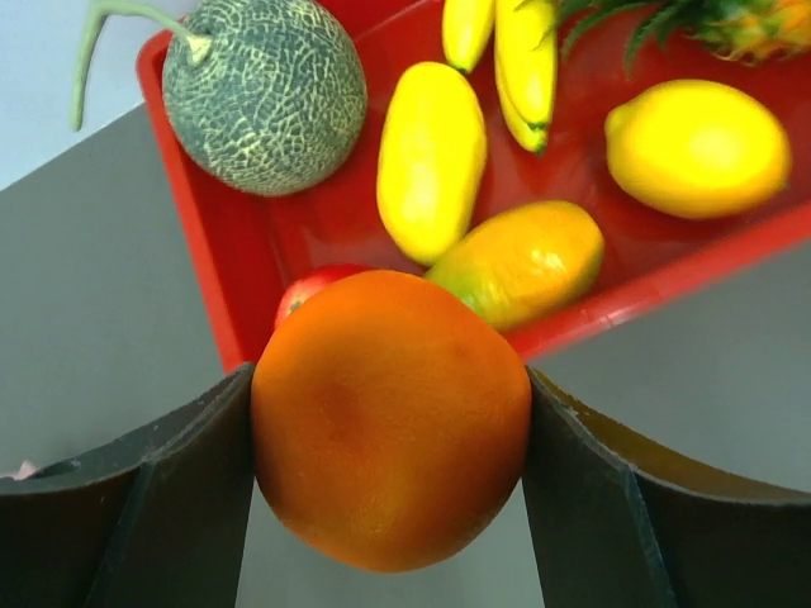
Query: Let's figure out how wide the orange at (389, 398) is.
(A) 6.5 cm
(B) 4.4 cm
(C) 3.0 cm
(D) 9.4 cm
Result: A
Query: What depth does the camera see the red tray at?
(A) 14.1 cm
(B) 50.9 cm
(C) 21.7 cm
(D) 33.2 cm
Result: D
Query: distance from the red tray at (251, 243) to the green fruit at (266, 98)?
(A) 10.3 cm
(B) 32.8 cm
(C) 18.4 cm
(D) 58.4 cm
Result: A
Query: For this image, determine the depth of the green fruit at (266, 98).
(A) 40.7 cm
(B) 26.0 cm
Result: B
